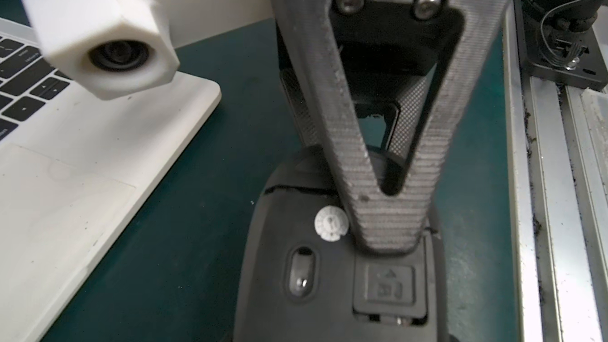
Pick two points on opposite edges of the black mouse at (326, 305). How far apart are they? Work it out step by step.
Physical span ≈ 5.3 cm
Edges: (237, 301), (445, 312)
Span in the image = √((445 − 237)² + (312 − 301)²) = 208 px
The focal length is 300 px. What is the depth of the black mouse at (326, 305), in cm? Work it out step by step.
Depth = focal length × physical span / span in the image = 300 × 5.3 / 208 = 7.6 cm
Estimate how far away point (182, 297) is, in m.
0.139
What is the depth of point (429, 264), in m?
0.082
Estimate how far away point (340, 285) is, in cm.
7.9
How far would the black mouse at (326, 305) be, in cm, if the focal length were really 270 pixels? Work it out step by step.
Depth = focal length × physical span / span in the image = 270 × 5.3 / 208 = 6.9 cm
